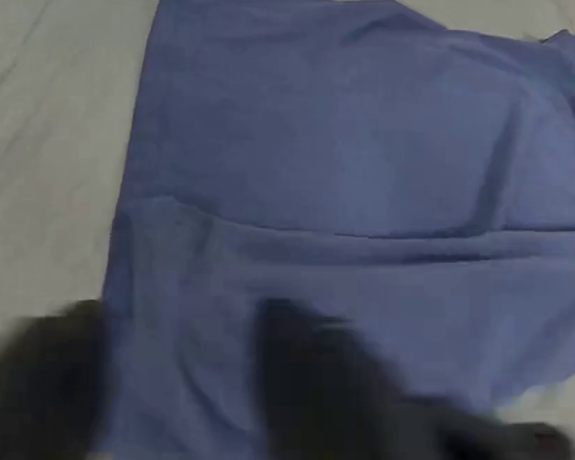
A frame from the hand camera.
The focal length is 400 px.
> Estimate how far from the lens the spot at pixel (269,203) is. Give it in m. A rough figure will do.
around 0.23 m
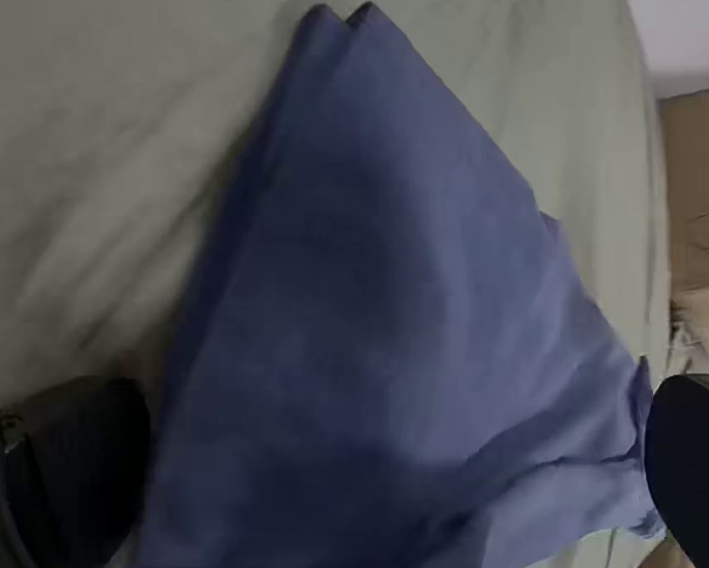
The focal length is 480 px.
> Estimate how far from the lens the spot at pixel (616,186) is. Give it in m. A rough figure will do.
around 0.47 m
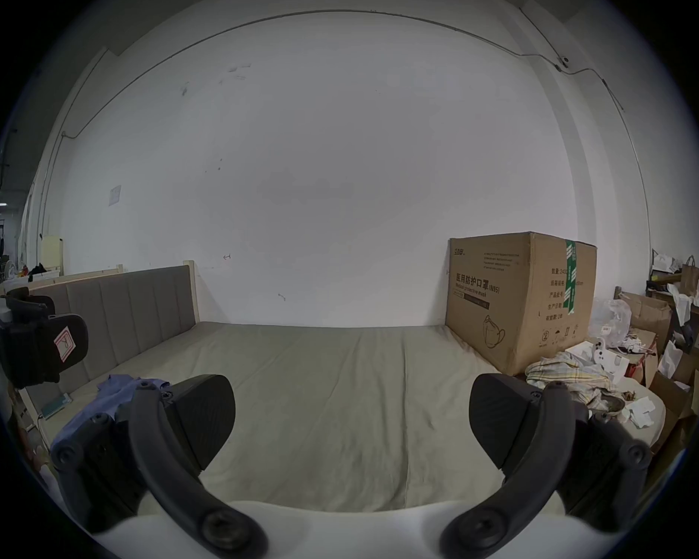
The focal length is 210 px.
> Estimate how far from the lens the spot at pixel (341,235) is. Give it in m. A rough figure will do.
around 1.08 m
